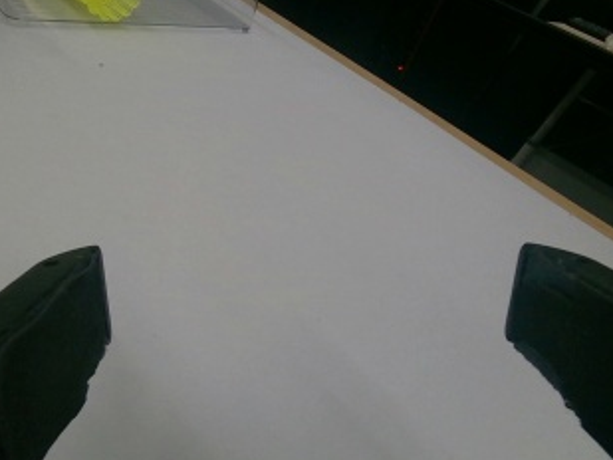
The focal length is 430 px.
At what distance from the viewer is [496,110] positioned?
170.5 cm

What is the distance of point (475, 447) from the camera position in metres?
0.181

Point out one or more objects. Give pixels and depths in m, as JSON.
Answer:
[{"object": "tray", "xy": [149, 14], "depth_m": 0.390}]

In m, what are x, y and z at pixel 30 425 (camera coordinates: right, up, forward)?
(-0.040, -0.028, 0.059)

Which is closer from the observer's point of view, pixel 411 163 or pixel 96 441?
pixel 96 441

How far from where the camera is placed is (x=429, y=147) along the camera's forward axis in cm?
40.8

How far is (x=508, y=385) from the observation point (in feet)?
0.706

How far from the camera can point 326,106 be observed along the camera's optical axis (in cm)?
39.7

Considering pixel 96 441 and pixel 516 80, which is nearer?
pixel 96 441

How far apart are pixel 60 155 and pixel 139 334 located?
0.380 ft

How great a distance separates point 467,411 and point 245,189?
0.526 ft

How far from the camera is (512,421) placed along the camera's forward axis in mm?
199

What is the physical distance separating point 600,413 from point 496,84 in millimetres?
1853

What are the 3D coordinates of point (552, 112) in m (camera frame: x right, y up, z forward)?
(0.837, 0.404, 1.541)

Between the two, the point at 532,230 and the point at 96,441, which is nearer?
the point at 96,441

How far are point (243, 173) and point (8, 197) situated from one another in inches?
5.00

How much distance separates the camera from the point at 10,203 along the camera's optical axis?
7.08 inches

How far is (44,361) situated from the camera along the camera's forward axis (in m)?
0.063
